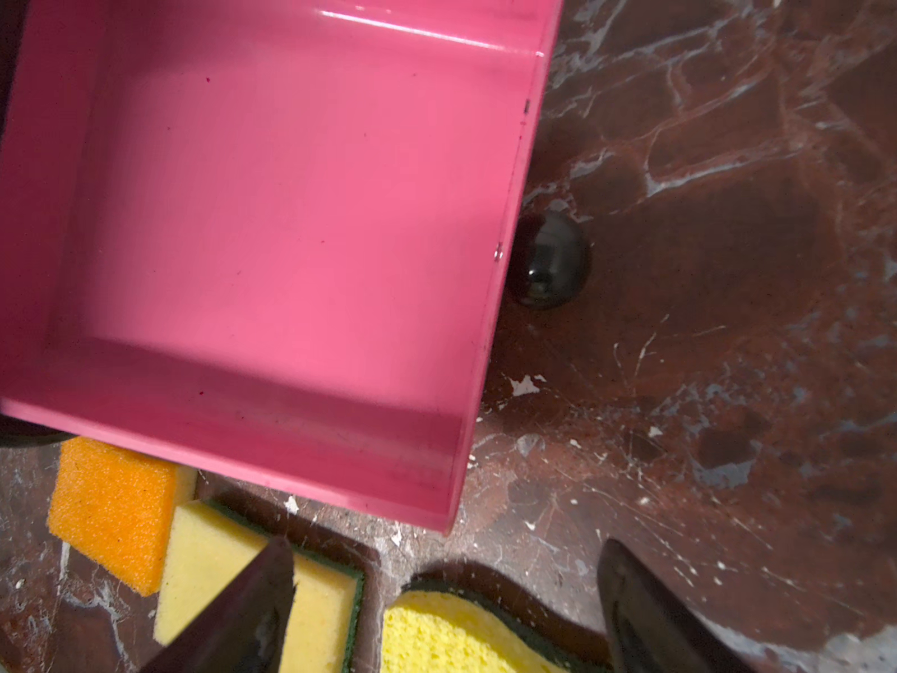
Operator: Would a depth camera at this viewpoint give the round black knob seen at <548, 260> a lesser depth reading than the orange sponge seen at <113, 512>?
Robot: yes
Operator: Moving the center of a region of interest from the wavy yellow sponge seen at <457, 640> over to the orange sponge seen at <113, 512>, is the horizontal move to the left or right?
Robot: left
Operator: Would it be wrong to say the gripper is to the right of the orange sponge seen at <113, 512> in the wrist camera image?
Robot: no
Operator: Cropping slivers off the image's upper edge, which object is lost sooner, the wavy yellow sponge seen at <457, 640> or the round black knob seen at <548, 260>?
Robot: the round black knob
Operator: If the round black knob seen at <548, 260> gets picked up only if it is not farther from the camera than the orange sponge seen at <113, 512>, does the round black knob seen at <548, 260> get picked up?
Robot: yes
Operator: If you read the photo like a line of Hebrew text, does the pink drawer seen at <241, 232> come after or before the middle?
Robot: after
